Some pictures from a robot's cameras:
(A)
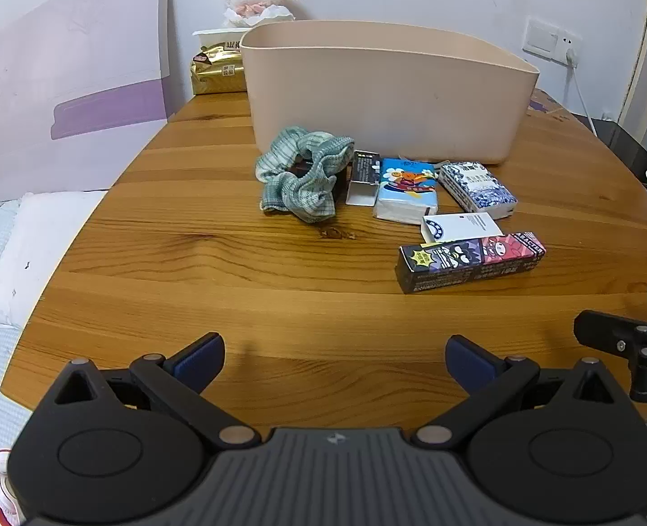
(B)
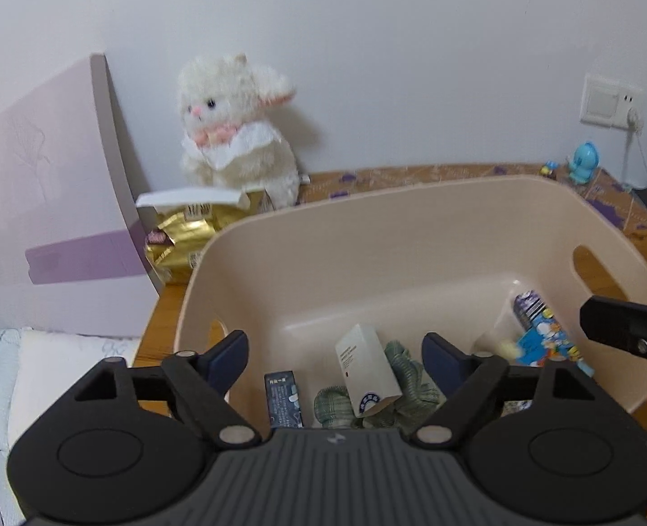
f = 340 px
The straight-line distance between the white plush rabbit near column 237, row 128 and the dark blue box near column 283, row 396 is 311 millimetres.
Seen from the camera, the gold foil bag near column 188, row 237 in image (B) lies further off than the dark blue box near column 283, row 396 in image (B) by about 115 millimetres.
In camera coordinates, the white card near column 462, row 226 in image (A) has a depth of 241 millimetres.
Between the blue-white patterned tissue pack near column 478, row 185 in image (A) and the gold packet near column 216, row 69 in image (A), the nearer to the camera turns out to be the blue-white patterned tissue pack.
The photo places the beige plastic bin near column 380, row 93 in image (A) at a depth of 253 millimetres.
